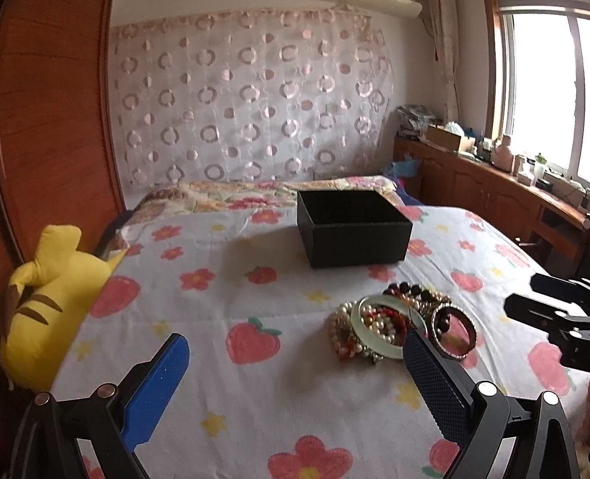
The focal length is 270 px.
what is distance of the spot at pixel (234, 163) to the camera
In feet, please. 6.7
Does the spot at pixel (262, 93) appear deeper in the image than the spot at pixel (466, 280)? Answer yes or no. Yes
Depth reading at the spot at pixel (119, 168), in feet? 6.0
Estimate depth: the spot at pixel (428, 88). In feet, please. 6.5
